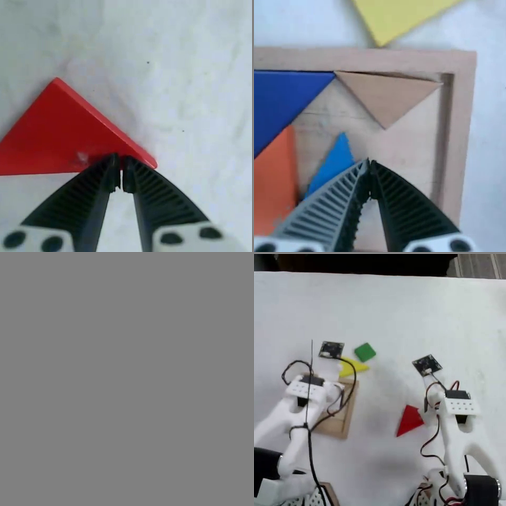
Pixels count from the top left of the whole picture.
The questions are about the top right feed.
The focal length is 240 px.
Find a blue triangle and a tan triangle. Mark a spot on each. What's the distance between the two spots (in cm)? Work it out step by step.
Blue triangle: pixel (267, 104), depth ≈ 10.7 cm
Tan triangle: pixel (386, 96), depth ≈ 10.6 cm
Difference across the image ≈ 5.3 cm
Depth difference = 10.7 - 10.6 = 0.1 cm
Straight-line distance = sqrt(difference across the image^2 + depth difference^2) = sqrt(5.3^2 + 0.1^2) = 5.3 cm
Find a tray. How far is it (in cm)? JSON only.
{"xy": [462, 130], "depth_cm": 11.2}
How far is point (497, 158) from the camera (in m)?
0.123
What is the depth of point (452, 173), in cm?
11.8
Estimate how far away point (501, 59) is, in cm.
11.0
